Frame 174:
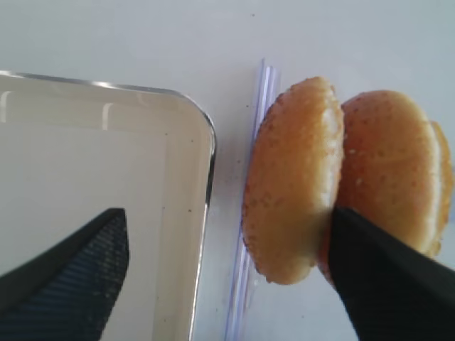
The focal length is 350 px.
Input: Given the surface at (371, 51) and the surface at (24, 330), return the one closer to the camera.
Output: the surface at (24, 330)
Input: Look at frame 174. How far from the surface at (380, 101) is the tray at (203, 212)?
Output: 12.2 centimeters
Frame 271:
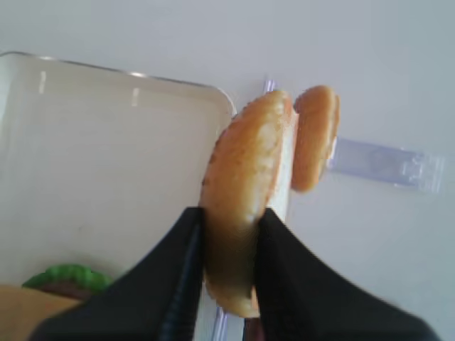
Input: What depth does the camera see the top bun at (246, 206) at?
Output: 10.7 centimeters
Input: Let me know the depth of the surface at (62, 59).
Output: 35.2 centimeters
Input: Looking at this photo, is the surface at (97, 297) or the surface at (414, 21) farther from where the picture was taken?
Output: the surface at (414, 21)
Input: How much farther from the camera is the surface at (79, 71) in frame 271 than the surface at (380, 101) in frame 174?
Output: 21.4 centimeters
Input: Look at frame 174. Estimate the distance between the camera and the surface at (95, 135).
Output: 21.1 centimeters
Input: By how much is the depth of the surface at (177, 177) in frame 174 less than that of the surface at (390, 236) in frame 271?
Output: 11.6 centimeters
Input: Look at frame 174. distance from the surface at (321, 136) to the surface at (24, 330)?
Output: 9.7 centimeters
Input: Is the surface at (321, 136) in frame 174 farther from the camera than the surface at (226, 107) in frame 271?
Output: nope
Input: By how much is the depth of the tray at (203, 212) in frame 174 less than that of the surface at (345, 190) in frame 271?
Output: 11.7 centimeters
